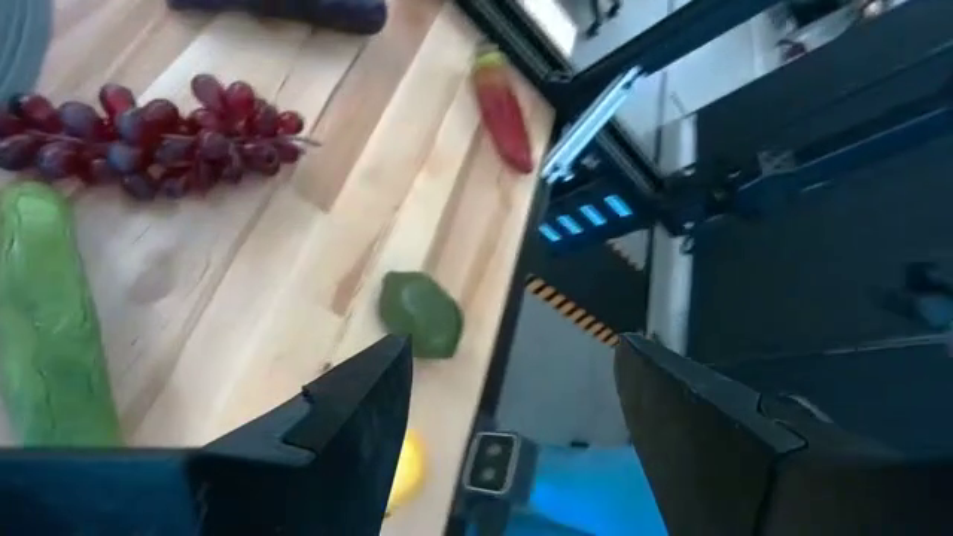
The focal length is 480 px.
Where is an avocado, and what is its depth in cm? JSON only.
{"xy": [419, 310], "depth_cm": 33.4}
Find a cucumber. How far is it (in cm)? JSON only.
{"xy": [54, 377], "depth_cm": 20.6}
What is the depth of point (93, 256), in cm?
25.3
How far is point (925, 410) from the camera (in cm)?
156.5
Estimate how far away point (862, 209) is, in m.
2.031
